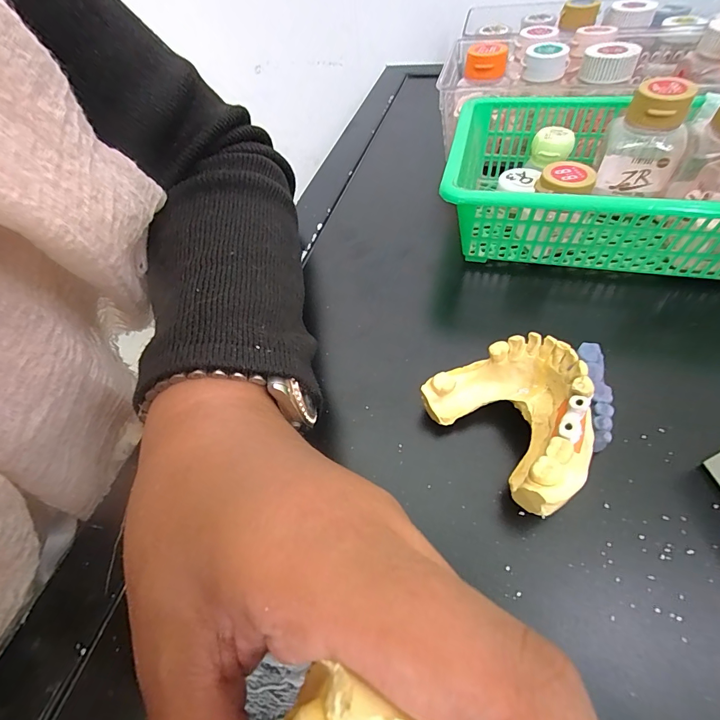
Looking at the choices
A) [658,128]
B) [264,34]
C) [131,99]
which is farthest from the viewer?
[264,34]

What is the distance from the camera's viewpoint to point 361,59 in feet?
1.64

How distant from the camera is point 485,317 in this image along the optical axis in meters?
0.28

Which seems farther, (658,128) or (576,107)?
(576,107)

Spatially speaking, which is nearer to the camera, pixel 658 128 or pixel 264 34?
pixel 658 128

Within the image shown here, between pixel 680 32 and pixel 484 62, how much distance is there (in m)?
0.18

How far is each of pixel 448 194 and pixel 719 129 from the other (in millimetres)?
157

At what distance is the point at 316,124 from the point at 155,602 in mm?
694

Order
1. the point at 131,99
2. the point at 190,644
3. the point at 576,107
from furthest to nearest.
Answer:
the point at 576,107
the point at 131,99
the point at 190,644

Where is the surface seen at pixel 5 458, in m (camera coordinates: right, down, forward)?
(-0.131, 0.036, 0.139)

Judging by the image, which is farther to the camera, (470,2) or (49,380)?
(470,2)

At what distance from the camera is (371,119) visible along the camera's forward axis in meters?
0.40

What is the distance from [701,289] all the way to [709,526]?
0.14 meters

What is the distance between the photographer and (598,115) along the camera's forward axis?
10.54 inches

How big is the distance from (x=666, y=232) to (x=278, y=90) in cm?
60.0

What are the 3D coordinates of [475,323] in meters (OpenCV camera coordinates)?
(0.090, -0.029, 0.292)

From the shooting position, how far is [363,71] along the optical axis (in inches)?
20.30

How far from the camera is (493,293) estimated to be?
265 millimetres

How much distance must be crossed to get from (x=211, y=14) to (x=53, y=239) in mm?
617

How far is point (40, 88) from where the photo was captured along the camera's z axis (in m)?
0.12

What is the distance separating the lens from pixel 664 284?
225 millimetres

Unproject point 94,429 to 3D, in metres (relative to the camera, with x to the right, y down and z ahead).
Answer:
(-0.130, 0.034, 0.185)

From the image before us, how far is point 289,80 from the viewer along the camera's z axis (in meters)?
0.57
